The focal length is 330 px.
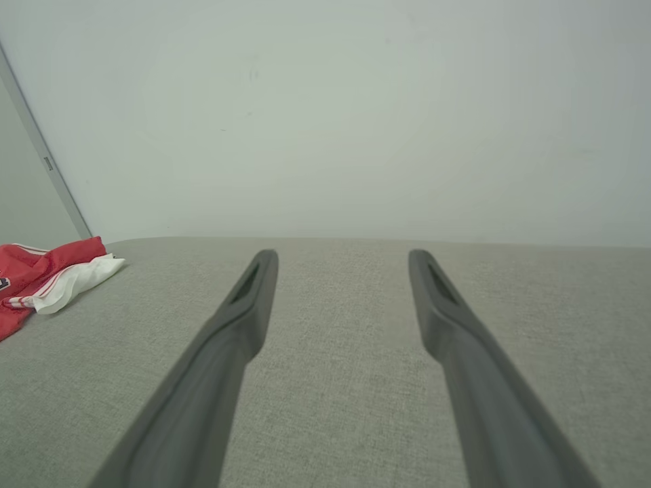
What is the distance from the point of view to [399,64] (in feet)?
1.72

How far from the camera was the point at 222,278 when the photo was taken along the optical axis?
1.383 ft

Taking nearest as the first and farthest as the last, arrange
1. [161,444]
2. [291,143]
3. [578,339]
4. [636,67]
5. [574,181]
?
[161,444] < [578,339] < [636,67] < [574,181] < [291,143]

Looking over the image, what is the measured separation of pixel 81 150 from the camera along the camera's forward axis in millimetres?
892

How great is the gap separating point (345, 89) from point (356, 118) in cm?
5.3

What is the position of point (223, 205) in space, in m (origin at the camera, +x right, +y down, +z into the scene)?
(-0.242, -0.092, 0.795)

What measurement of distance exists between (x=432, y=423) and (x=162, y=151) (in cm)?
80.8

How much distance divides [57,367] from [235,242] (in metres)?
0.29

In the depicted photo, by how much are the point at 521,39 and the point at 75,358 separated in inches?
26.75

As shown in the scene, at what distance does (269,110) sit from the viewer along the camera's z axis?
0.64 meters

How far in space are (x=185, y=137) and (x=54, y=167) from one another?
0.51 metres

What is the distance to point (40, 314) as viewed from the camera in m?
0.43

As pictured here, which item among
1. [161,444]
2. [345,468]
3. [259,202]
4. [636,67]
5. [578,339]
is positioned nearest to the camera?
[161,444]

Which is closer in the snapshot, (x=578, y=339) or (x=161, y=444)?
(x=161, y=444)

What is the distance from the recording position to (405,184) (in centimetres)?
60.9

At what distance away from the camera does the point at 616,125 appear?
0.45 meters

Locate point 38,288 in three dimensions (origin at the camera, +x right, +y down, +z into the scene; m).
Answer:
(-0.404, 0.063, 0.468)

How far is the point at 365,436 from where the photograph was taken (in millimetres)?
210

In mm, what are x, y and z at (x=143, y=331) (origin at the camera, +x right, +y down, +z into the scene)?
(-189, 91, 349)

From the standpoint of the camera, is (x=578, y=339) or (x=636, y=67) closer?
(x=578, y=339)

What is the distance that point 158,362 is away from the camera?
304mm

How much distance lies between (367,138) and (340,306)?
0.37 m

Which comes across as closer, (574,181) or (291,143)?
(574,181)
